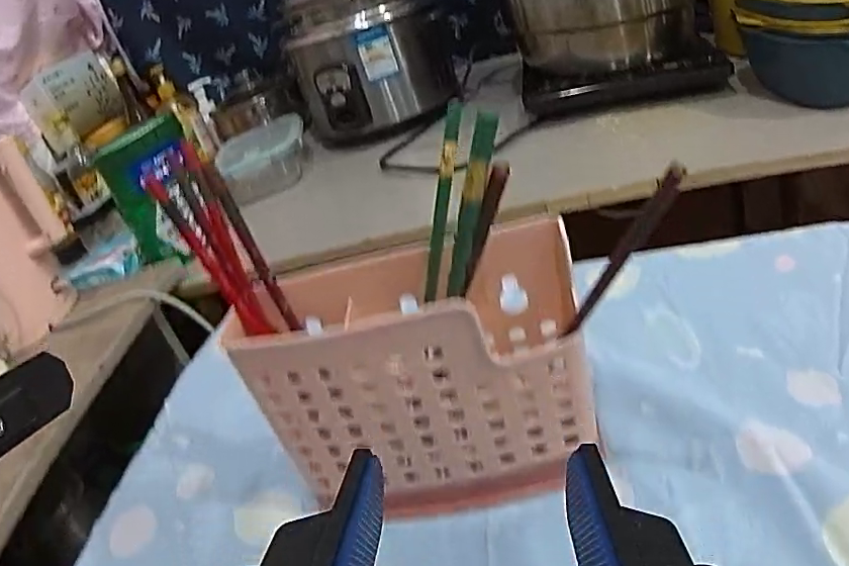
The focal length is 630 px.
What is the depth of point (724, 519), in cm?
30.6
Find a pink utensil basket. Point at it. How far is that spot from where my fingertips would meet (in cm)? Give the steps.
Where the fingertips would meet: pixel (479, 485), depth ≈ 12.9 cm
Pink utensil basket: pixel (472, 401), depth ≈ 31.9 cm
Forward = object depth − fingertip depth = 31.9 − 12.9 = 19.0 cm
Right of the fingertips ≈ -0.2 cm
Down from the fingertips ≈ 0.9 cm
Straight-line distance = √(forward² + right² + down²) = √(19.0² + (-0.2)² + 0.9²) = 19.0 cm
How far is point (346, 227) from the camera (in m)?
0.693
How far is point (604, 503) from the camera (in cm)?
9.9
